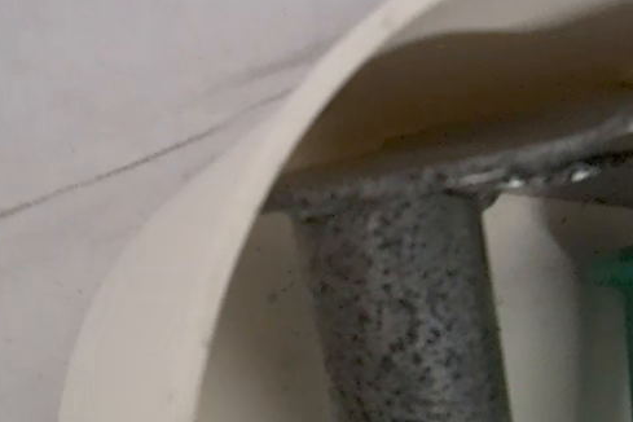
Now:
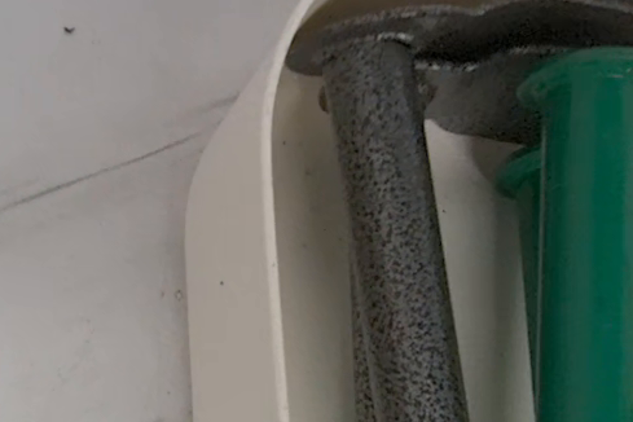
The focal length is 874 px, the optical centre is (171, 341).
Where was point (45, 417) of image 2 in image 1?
out of view
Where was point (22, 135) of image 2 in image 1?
out of view
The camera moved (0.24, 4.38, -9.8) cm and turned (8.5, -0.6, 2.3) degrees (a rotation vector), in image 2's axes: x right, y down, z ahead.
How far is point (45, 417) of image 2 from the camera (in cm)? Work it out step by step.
Same point in image 1: out of view, so can't triangulate
Depth ≈ 23.3 cm
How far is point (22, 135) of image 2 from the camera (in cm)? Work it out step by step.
Same point in image 1: out of view, so can't triangulate
Depth ≈ 23.9 cm
